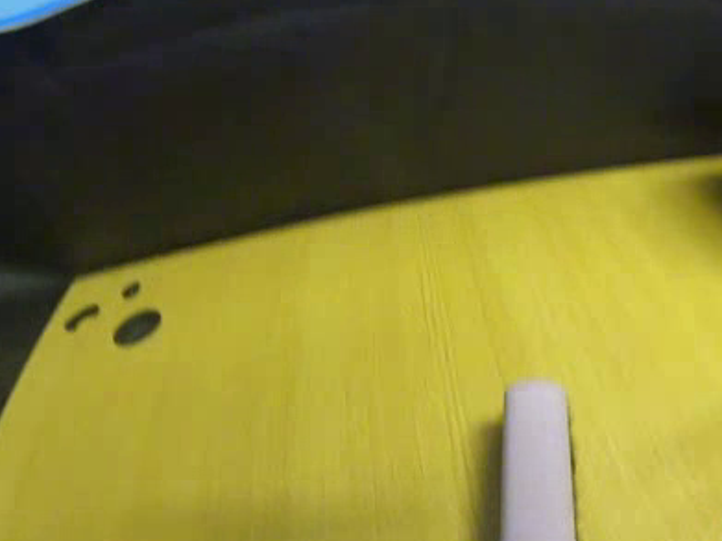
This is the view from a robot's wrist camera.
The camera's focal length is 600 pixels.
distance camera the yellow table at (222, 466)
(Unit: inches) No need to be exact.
13 in
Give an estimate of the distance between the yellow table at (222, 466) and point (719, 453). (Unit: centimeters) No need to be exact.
28 cm
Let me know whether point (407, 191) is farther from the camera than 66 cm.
No
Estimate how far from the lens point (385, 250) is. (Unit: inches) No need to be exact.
19 in
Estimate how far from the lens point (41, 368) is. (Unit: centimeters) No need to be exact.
45 cm
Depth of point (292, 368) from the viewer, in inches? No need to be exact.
15 in
